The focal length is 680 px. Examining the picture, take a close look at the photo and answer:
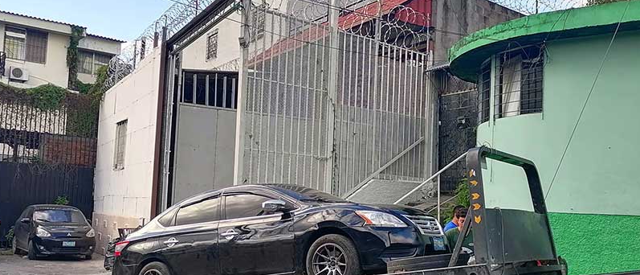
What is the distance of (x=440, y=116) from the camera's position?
45.7 ft

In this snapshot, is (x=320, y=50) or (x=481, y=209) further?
(x=320, y=50)

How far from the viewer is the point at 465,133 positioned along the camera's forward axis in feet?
43.4

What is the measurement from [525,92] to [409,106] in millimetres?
3954

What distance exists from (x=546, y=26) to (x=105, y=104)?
1193cm

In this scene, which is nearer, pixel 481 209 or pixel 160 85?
pixel 481 209

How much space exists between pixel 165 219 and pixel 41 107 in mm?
11043

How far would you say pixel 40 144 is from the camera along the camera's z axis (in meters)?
16.7

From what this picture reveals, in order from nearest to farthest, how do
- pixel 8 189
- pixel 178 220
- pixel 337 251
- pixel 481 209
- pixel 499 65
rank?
pixel 481 209, pixel 337 251, pixel 178 220, pixel 499 65, pixel 8 189

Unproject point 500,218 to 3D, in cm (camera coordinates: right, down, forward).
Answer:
(140, 62, 521)

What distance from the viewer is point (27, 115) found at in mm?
17048

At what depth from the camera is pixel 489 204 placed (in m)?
10.4

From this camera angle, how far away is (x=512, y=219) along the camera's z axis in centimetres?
546

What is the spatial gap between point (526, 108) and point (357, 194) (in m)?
3.89

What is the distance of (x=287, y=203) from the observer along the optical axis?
6.75 m

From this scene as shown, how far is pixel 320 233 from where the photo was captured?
20.8 feet

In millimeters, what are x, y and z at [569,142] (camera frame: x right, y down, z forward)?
(3356, 72, 9087)

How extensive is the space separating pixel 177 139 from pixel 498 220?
30.3ft

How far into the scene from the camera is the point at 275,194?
7.02 m

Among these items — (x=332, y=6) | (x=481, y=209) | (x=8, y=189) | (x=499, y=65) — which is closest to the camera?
(x=481, y=209)

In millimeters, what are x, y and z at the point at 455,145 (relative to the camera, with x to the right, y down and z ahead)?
(2692, 170, 13405)

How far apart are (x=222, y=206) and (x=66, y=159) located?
10.9 m
